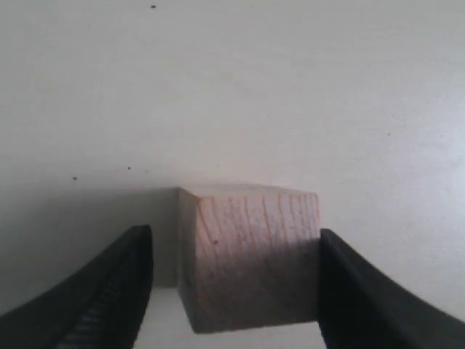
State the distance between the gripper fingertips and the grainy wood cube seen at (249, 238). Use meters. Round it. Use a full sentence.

The distance from the fingertips to the grainy wood cube seen at (249, 238) is 0.03 m.

